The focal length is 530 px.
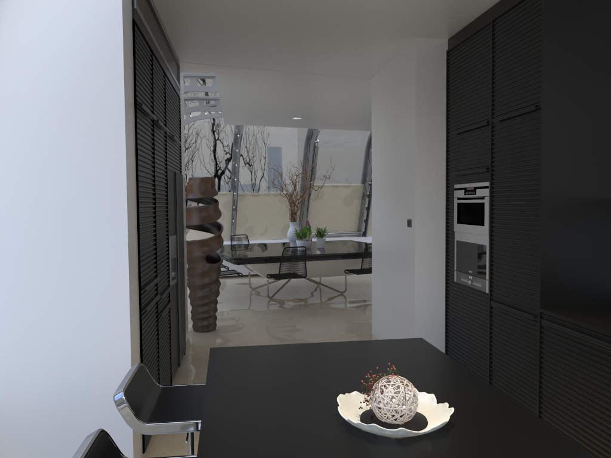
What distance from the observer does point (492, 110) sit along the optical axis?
3772mm

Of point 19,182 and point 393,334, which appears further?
point 393,334

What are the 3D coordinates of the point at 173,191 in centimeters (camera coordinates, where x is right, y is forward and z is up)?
(-114, 458, 32)

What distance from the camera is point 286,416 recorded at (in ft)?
5.32

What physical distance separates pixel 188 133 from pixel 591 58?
8115 millimetres

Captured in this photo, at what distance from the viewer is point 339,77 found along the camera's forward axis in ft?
19.2

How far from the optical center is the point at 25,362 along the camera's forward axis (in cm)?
274

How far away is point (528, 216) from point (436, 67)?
179cm

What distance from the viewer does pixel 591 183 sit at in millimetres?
3231

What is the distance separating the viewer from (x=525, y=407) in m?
3.42

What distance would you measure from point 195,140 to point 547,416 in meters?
8.50

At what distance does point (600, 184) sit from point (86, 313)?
308 centimetres

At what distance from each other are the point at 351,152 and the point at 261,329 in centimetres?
622

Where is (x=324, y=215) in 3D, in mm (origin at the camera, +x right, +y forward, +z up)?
(420, 11825, 300)

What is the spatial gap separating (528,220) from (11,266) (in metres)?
3.00

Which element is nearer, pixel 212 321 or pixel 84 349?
pixel 84 349

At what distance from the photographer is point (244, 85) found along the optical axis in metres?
6.23

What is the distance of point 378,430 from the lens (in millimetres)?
1440

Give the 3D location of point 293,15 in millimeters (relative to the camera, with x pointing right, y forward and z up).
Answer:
(-91, 3930, 1584)

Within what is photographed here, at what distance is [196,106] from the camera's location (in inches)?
341

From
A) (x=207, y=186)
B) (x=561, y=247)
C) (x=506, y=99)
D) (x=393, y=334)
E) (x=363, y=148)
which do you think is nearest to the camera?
(x=561, y=247)

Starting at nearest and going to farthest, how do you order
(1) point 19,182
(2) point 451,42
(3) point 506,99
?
(1) point 19,182, (3) point 506,99, (2) point 451,42

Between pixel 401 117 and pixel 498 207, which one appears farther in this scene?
pixel 401 117
